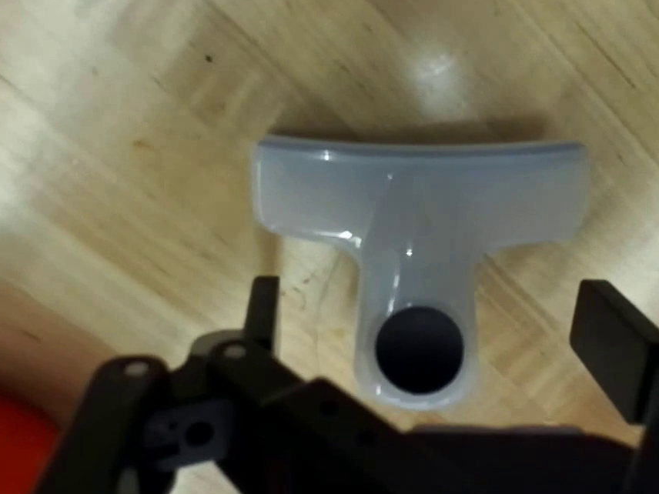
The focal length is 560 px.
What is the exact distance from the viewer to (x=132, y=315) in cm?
18.2

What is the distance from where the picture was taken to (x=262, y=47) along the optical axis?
149mm

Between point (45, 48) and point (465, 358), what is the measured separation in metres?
0.136

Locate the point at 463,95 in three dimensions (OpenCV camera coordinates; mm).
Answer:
(37, -42, 156)

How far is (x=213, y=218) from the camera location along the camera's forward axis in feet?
0.553

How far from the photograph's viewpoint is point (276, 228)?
0.158 metres

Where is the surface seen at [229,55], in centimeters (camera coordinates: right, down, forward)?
(-2.7, -5.1, 14.9)

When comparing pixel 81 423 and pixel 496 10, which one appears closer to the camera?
pixel 81 423

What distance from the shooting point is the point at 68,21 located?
0.476 ft

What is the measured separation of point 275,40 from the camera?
0.148 meters

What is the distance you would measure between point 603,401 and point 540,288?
0.183ft

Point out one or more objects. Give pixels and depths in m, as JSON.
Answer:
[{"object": "white clip", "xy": [419, 207], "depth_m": 0.148}]

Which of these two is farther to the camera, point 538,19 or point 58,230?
point 58,230

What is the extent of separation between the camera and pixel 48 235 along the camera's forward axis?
0.170 meters

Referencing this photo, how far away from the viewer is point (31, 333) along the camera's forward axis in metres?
0.184

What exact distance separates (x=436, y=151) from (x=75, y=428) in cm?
10.5

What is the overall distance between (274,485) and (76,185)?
0.109m

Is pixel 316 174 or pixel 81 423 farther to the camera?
pixel 316 174
